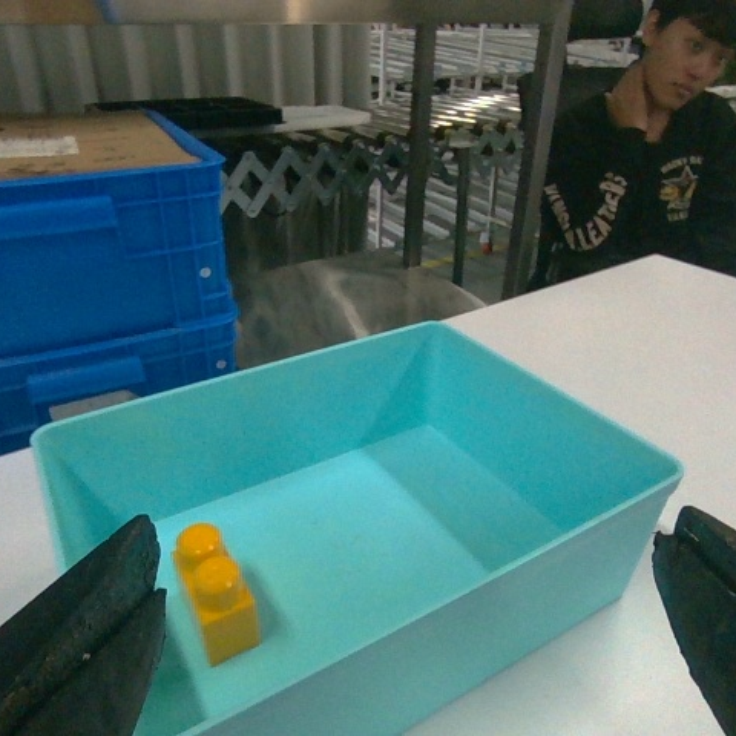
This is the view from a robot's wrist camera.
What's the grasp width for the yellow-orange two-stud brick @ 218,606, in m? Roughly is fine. Around 0.03m.
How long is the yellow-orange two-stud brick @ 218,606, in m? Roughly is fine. Around 0.08m.
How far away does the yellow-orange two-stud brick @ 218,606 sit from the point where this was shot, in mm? Around 335mm.
